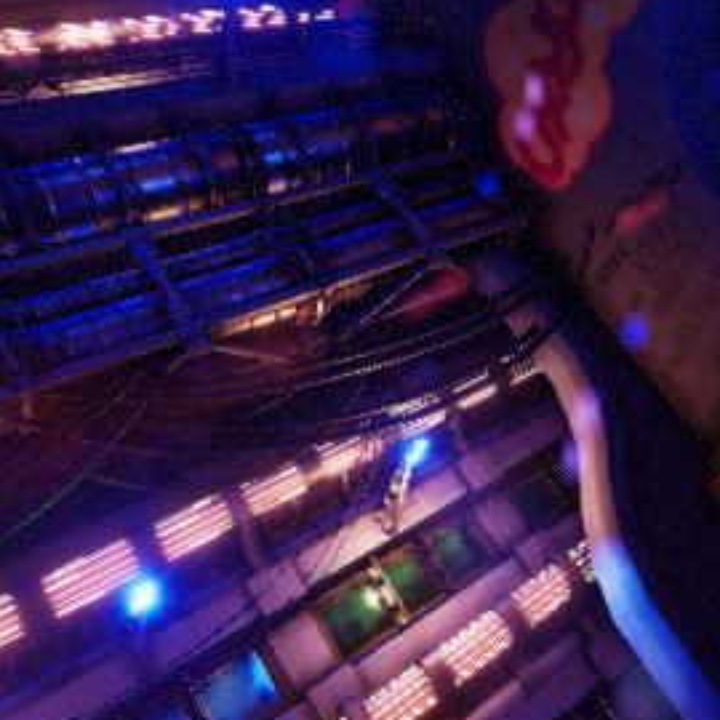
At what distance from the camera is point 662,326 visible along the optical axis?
677 inches

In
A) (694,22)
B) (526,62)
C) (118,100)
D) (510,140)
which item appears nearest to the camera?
(694,22)

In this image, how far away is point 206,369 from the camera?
19690mm

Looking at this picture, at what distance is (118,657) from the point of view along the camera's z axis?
53.8 feet

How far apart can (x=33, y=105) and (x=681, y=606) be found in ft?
47.6

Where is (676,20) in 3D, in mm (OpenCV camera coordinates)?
(5887, -6388, 14577)

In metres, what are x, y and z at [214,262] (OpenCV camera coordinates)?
(-2.61, -1.96, 17.29)

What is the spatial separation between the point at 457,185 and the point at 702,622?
10.8 m

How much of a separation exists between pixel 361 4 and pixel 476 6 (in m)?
4.14

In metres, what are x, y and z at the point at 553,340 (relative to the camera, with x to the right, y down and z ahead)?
(4.19, -0.44, 17.96)

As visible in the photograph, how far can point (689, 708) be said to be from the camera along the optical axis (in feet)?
48.2

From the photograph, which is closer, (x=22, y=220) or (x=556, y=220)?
(x=22, y=220)

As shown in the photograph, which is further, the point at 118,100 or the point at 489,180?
the point at 489,180

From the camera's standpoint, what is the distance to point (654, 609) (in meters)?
14.9

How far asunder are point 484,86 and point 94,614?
1308 cm

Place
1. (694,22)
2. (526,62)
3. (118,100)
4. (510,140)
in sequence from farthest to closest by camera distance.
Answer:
(510,140) > (526,62) > (118,100) > (694,22)

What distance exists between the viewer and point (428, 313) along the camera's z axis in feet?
73.1

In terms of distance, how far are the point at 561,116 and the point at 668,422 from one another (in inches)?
275

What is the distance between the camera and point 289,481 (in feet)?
59.3

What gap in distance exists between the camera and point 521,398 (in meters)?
21.4

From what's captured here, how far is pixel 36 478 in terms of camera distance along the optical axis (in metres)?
18.4

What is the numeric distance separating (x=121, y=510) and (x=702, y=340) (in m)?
11.6

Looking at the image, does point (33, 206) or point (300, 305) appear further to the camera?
point (300, 305)
